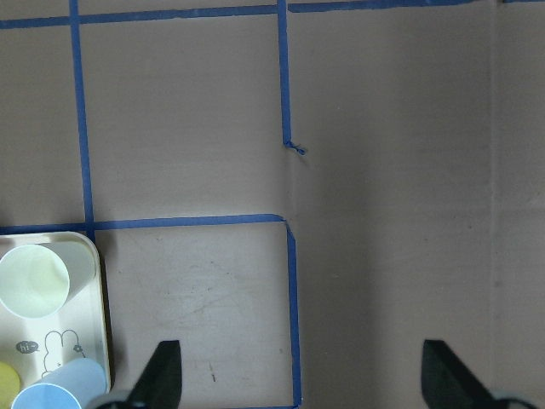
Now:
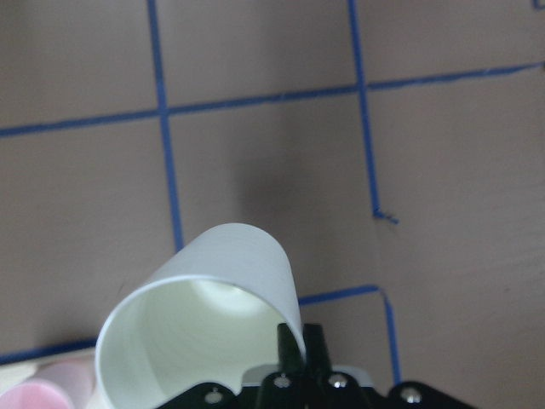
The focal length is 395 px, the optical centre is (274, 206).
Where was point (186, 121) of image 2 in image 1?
[97, 30]
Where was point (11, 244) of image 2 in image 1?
out of view
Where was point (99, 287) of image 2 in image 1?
[7, 187]
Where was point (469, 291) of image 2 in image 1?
[378, 234]
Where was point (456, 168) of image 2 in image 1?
[379, 102]
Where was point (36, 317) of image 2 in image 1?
out of view
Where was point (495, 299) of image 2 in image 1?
[406, 245]
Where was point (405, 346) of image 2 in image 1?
[303, 280]
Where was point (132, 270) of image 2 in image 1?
[38, 174]
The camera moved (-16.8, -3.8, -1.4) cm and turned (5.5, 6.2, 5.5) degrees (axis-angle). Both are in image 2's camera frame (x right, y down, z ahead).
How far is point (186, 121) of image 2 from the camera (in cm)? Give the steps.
In image 1: (97, 30)
Lens distortion: small
Without the rotation = (97, 30) rotated by (-5.5, -6.2, -5.5) degrees = (36, 85)
Shift in x = 36 − 186 = -150 px
Pixels from centre = 36 − 274 = -238 px
Depth = (focal length × move right − pixels from centre × move ahead) / shift = (395 × (-16.8) − (-238) × (-1.4)) / (-150) = (-6636 − 333.2) / (-150) = -6969.2 / (-150) = 46.5 cm
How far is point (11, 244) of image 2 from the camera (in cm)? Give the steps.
In image 1: out of view, so can't triangulate
Depth by eye ≈ 43.4 cm
